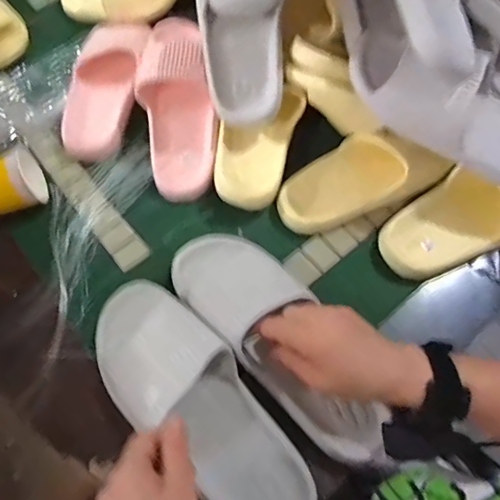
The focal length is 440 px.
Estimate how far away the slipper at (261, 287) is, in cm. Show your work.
Opposite edges: (188, 242), (391, 463)
True size across the line of sight: about 30.8 cm
Apparent size = sqrt((391 - 188)^2 + (463 - 242)^2) = 300 px
Distance = focal length * true size / apparent size = 440 * 30.8 / 300 = 45.2 cm
